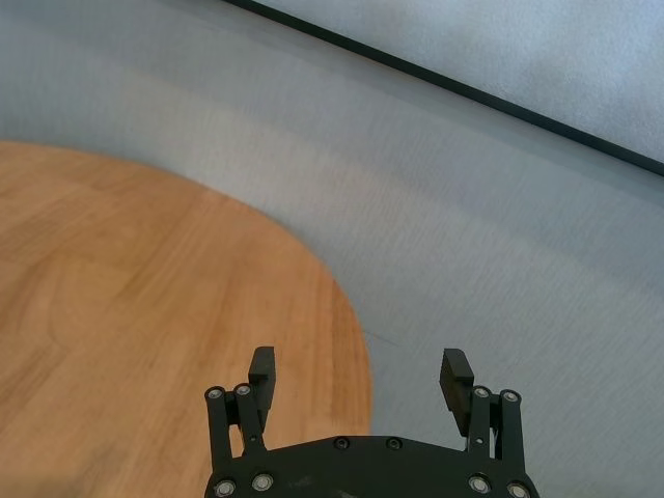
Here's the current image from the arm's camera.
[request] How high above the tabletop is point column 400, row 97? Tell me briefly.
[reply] Its height is 8.2 inches.
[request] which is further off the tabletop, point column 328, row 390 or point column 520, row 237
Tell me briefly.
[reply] It's point column 520, row 237.
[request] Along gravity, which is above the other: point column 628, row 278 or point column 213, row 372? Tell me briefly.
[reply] Point column 628, row 278 is higher.
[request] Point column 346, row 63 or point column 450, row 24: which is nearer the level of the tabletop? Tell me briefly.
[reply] It's point column 346, row 63.
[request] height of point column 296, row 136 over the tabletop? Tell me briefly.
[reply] Its height is 4.7 inches.
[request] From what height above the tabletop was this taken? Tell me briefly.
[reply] The camera is at 9.9 inches.
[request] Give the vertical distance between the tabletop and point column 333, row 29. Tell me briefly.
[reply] Its height is 9.9 inches.
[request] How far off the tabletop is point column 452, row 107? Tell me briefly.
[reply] It's 8.7 inches up.
